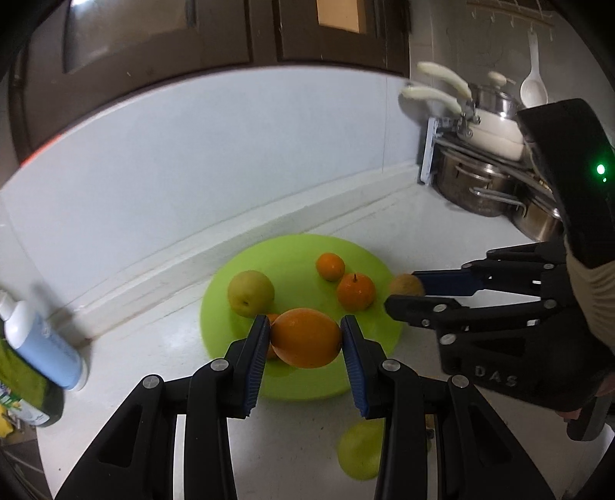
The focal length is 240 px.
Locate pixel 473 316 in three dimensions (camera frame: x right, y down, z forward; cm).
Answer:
(7.8, 2.5, 8.6)

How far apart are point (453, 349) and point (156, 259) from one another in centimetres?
31.4

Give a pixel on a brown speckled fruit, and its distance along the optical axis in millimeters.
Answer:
(406, 285), 159 millimeters

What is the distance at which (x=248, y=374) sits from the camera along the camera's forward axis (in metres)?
0.071

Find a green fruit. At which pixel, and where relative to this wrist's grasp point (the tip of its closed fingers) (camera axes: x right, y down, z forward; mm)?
[359, 450], offset (37, 90, -14)

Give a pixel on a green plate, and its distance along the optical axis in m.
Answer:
(300,262), 0.309 m

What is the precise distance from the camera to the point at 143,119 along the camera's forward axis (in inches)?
6.59

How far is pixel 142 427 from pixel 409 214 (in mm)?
452

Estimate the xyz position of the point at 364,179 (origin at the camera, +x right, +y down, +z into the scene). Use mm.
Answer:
(108, -150, 403)

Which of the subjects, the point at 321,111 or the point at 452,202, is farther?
the point at 452,202

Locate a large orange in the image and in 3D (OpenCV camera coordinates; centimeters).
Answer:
[306,337], at (0.1, 3.3, 9.9)

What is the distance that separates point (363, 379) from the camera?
6.9 cm

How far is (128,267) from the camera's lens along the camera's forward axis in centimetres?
24.0

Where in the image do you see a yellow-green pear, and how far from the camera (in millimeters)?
(251, 292), 227 millimeters

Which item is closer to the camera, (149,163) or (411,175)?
(149,163)

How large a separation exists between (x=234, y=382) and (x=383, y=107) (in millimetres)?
448

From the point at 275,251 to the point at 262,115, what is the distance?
0.179 meters

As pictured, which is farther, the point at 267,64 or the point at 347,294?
the point at 267,64

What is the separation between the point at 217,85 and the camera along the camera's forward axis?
7.61 inches

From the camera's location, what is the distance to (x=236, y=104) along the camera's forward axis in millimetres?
219

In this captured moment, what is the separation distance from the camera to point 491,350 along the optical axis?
6.7 centimetres

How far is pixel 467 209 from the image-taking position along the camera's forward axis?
408 mm
